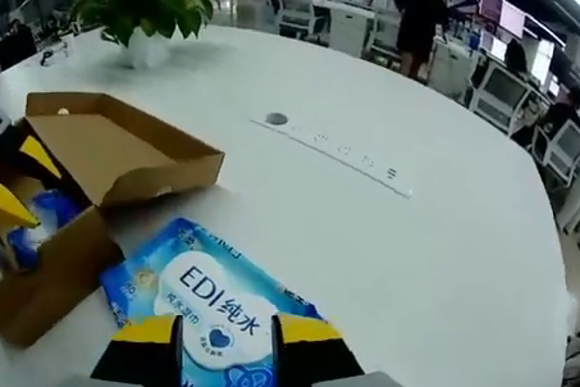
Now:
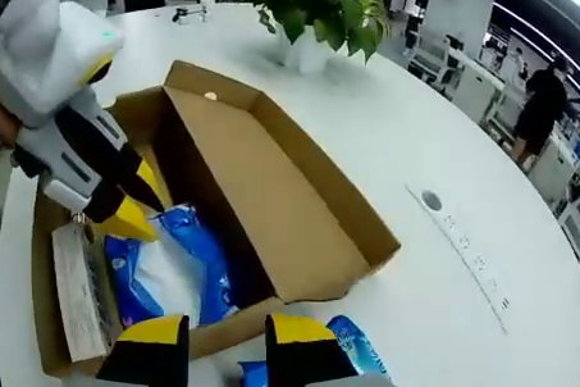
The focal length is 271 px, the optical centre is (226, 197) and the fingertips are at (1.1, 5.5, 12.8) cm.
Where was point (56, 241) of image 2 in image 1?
out of view
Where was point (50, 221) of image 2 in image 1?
out of view
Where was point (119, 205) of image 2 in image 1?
out of view
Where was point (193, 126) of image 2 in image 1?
[48, 137]
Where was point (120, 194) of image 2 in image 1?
out of view
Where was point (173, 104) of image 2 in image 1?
[32, 127]
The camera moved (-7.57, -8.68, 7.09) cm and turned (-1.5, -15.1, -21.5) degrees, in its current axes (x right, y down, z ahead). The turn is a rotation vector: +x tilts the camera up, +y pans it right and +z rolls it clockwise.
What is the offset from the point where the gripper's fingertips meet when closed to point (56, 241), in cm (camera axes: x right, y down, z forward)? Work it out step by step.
In image 1: out of view, so can't triangulate
Estimated depth: about 19.2 cm
Right of the camera: about -14.1 cm
Down from the camera: about 3.7 cm
From the fingertips = (right, down, depth) - fingertips = (-14.1, 3.7, 19.2) - (1.1, 5.5, 12.8) = (-15.2, -1.8, 6.4) cm
Between the fingers? no
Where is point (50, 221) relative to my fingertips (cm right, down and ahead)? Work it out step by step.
In image 1: out of view, so can't triangulate
Estimated depth: about 21.0 cm
Right of the camera: about -16.1 cm
Down from the camera: about 2.1 cm
From the fingertips = (right, down, depth) - fingertips = (-16.1, 2.1, 21.0) - (1.1, 5.5, 12.8) = (-17.2, -3.4, 8.2) cm
Between the fingers? no
